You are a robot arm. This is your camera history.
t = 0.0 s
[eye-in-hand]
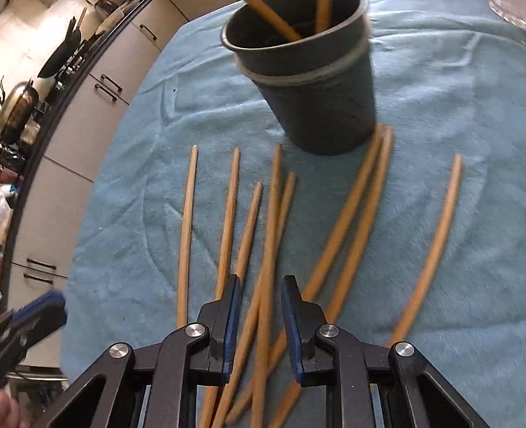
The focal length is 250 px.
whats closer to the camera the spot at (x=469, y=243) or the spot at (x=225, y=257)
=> The spot at (x=469, y=243) is closer.
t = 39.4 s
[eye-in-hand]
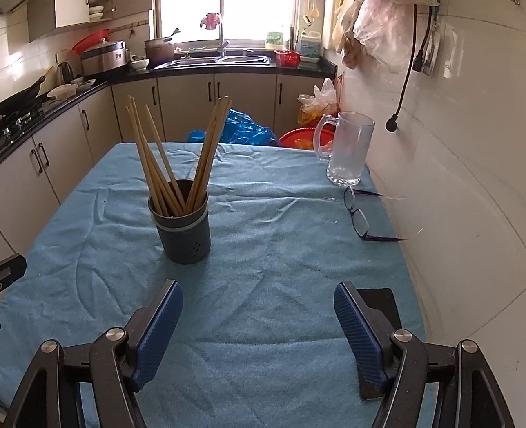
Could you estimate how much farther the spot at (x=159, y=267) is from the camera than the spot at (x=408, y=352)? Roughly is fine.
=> My estimate is 28 cm.
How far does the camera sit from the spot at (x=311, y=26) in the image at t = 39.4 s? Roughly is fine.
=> Approximately 136 cm.
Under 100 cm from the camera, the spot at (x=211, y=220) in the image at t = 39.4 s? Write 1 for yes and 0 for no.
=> 1
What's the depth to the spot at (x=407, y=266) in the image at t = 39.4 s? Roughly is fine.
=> 37 cm or so.
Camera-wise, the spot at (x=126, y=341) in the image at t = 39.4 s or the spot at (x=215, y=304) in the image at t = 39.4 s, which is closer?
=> Should be the spot at (x=126, y=341) in the image at t = 39.4 s.
